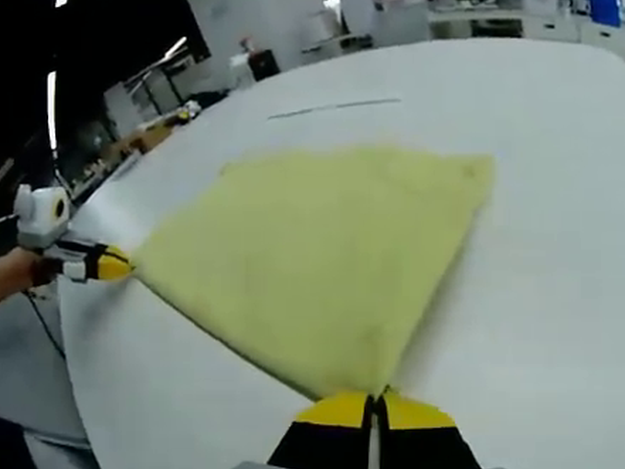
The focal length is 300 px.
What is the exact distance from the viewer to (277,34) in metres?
2.394

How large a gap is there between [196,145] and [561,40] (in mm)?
2169

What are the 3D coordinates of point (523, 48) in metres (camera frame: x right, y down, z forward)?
(0.482, -0.478, 0.498)

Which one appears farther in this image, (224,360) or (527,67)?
(527,67)

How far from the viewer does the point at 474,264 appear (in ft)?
0.511

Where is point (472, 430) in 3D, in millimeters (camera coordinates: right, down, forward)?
(64, 83, 94)

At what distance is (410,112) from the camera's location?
1.171 ft

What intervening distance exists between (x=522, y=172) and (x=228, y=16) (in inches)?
129.27

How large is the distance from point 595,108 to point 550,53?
1.258 feet

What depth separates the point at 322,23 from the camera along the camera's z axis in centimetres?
216.3

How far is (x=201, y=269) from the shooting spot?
0.823ft

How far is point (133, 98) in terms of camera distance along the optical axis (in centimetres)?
458.4

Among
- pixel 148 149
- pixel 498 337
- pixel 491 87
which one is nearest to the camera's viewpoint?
pixel 498 337

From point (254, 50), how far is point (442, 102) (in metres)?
2.843

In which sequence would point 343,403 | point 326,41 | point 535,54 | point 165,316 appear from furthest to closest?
point 326,41 > point 535,54 > point 165,316 > point 343,403

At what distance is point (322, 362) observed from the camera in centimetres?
14.1

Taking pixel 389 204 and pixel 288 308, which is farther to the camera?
pixel 389 204

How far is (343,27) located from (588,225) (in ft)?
8.935

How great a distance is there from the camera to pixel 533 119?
0.247m

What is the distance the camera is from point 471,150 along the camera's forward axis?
242mm

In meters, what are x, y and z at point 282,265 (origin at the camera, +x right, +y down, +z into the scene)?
(-0.021, 0.021, 0.208)

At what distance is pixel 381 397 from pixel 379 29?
213.2 centimetres

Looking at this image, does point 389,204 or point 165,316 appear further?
point 165,316
